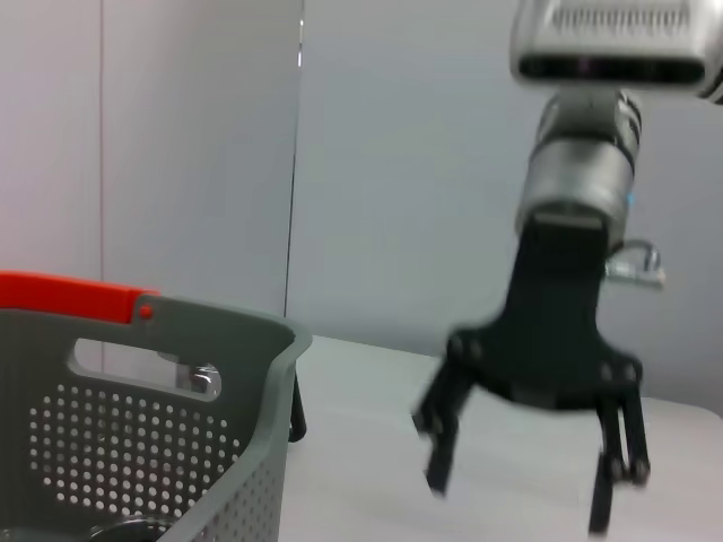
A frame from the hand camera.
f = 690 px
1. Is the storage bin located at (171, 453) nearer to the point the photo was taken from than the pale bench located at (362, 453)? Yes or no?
Yes
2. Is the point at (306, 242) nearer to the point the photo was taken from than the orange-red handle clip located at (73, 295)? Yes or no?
No
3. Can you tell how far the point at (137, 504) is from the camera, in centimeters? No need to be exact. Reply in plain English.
In this image, the depth of the point at (137, 504) is roughly 46 cm.
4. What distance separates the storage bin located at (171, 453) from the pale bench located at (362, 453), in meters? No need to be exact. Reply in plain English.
The direct distance between the storage bin located at (171, 453) and the pale bench located at (362, 453) works out to 0.23 m.
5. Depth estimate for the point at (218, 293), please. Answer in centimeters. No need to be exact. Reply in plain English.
In this image, the depth of the point at (218, 293) is roughly 83 cm.
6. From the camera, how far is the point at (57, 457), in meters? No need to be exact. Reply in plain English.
The camera sees the point at (57, 457) at a depth of 0.47 m.
